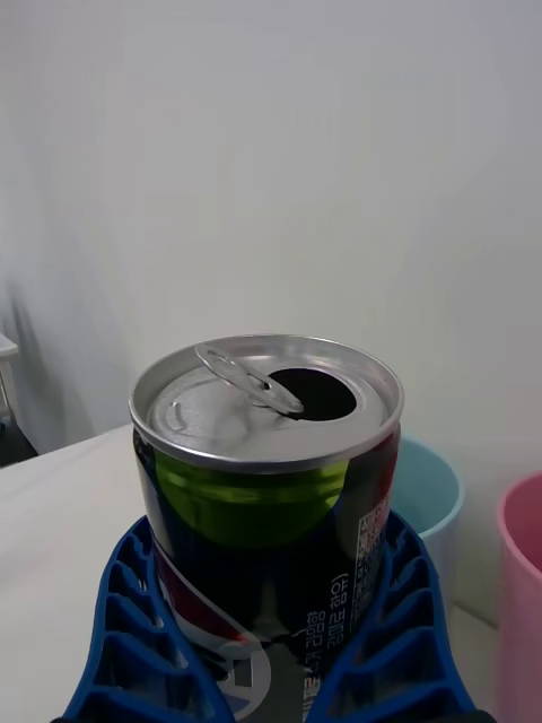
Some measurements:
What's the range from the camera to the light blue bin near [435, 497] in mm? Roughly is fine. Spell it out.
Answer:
three hundred fifty-five millimetres
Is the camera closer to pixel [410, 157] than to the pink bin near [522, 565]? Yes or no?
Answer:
no
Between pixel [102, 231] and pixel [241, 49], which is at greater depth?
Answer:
pixel [102, 231]
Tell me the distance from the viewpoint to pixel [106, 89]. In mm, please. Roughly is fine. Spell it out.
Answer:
eight hundred sixteen millimetres
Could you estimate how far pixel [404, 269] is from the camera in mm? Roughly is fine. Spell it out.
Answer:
four hundred twenty-nine millimetres
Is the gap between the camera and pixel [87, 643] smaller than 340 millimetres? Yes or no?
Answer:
no
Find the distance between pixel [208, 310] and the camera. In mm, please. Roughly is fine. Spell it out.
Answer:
seven hundred thirty millimetres
